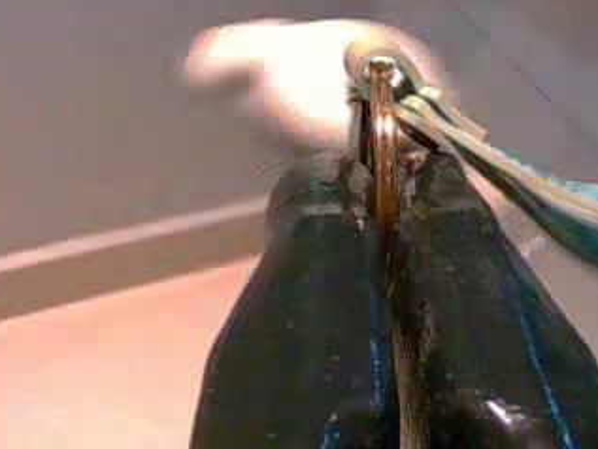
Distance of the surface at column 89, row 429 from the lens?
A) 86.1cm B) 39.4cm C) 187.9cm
A
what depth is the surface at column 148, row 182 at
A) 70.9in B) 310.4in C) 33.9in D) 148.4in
C
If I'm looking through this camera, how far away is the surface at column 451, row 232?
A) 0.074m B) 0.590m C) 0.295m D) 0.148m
A
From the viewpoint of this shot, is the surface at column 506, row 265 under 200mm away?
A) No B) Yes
B
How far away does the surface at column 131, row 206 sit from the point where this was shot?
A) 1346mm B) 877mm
B
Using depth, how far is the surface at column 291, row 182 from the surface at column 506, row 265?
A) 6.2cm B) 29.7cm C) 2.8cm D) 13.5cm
C
